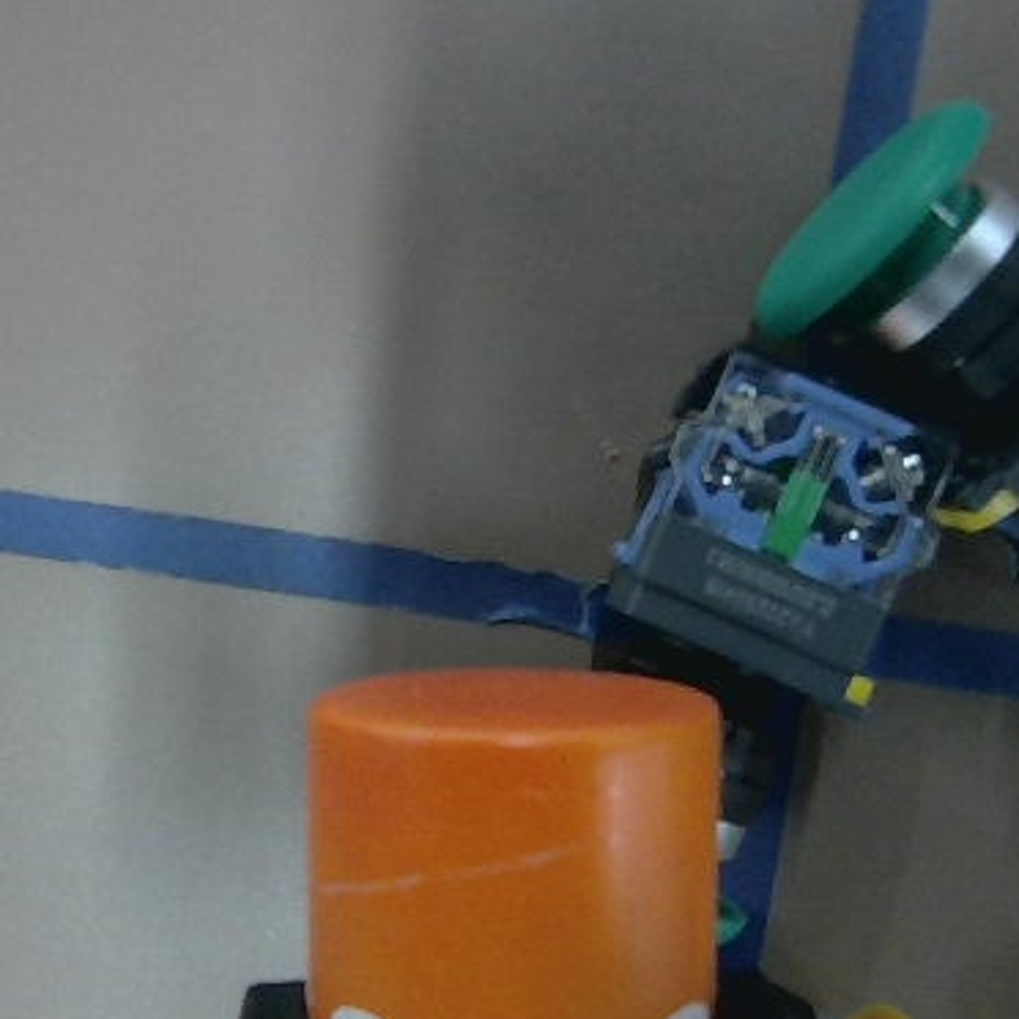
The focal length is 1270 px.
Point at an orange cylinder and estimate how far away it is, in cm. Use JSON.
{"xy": [513, 823], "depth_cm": 12.7}
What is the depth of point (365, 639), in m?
0.201
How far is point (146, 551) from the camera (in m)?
0.201
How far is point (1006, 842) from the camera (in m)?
0.200
